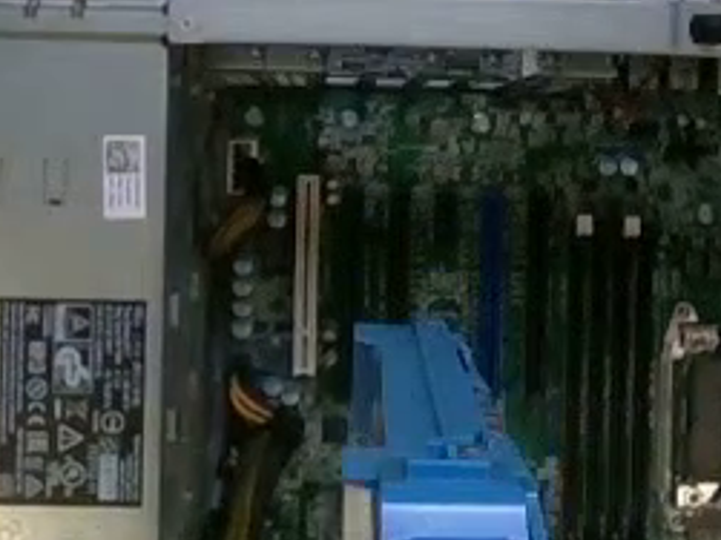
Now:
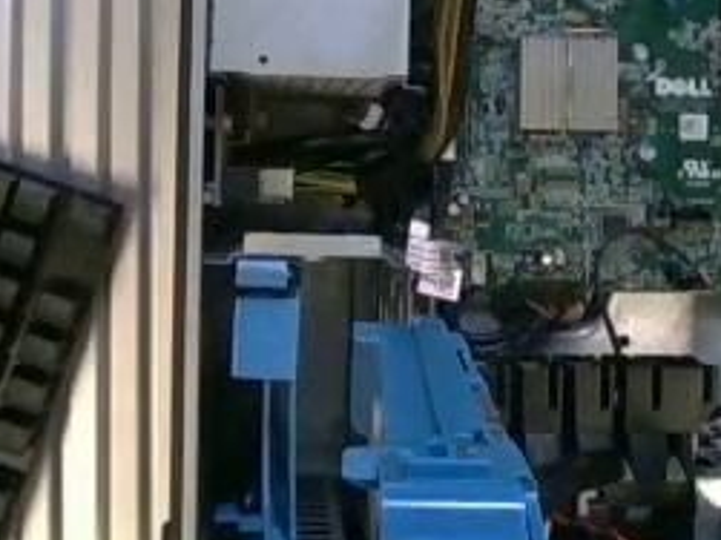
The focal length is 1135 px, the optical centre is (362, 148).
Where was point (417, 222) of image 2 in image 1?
out of view
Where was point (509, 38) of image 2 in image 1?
[337, 483]
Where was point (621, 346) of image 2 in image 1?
out of view
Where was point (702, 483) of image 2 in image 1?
out of view
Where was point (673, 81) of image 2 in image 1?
hidden
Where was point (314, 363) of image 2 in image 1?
out of view
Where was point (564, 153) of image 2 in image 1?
out of view
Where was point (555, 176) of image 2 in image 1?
out of view
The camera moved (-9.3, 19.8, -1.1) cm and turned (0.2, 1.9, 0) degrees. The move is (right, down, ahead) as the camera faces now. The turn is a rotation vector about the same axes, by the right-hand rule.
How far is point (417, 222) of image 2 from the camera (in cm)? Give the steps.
In image 1: out of view, so can't triangulate
Depth by eye: about 44.8 cm
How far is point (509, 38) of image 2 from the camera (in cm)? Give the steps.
In image 1: (337, 483)
Lens distortion: small
Corrected for the turn = (337, 483) rotated by (-0.2, -1.9, 0) degrees = (299, 488)
Disparity in y = 488 - 38 = 450 px
Pixels from centre = 488 - 148 = 340 px
Depth = (focal length * move down - pixels from centre * move ahead) / disparity = (1135 * 19.8 - 340 * (-1.1)) / 450 = (22473 - (-374)) / 450 = 22847 / 450 = 50.8 cm
